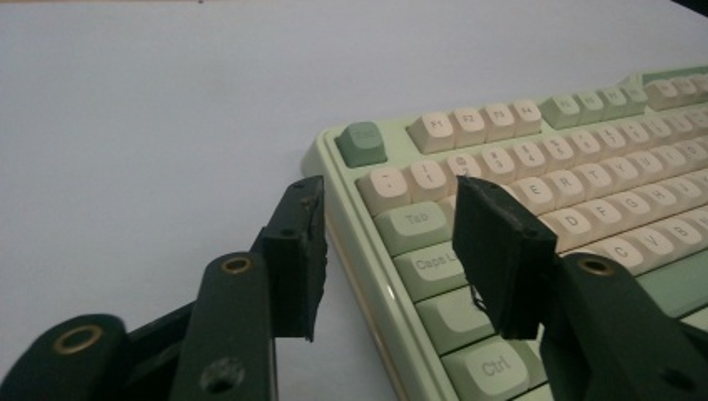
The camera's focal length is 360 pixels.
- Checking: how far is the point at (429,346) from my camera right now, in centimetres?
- 11.7 centimetres
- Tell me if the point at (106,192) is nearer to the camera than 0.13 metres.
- no
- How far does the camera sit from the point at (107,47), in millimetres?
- 253 millimetres
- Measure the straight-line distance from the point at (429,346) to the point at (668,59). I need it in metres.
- 0.421 metres
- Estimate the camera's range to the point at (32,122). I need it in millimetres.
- 196 millimetres
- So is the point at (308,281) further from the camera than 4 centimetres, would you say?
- yes
